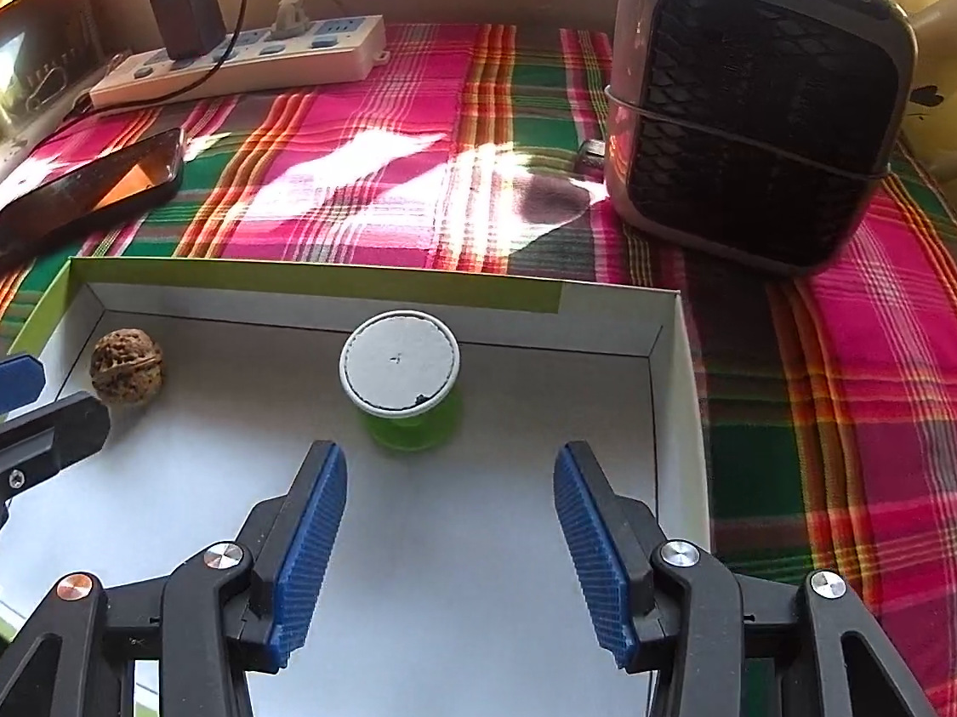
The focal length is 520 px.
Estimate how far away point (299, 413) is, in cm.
17.2
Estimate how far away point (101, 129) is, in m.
0.34
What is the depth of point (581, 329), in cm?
17.0
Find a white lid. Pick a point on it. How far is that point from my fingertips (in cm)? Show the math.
Where the fingertips would meet: pixel (449, 466), depth ≈ 12.9 cm
White lid: pixel (399, 363), depth ≈ 14.5 cm
Ahead = object depth - fingertip depth = 14.5 - 12.9 = 1.6 cm
Right of the fingertips ≈ -1.4 cm
Down from the fingertips ≈ -2.5 cm
Straight-line distance = sqrt(ahead^2 + right^2 + down^2) = sqrt(1.6^2 + (-1.4)^2 + (-2.5)^2) = 3.3 cm
